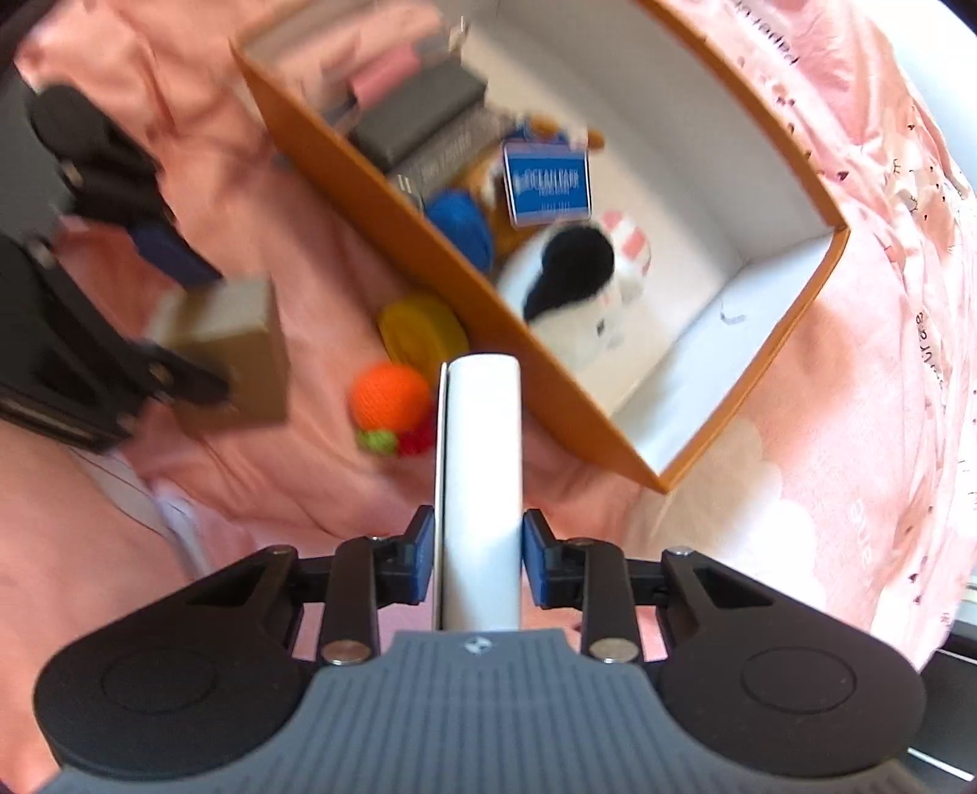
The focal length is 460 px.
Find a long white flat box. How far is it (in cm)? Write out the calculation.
Position in the image: (480, 465)
Endpoints: (435, 491), (522, 494)
Span in pixels = sqrt((522 - 435)**2 + (494 - 491)**2) = 87 px
Physical span ~ 2.7 cm
Distance from the camera = focal length * physical span / span in pixels = 460 * 2.7 / 87 = 14.3 cm
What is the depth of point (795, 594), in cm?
19.4
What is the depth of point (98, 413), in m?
0.099
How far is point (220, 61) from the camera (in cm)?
17.8
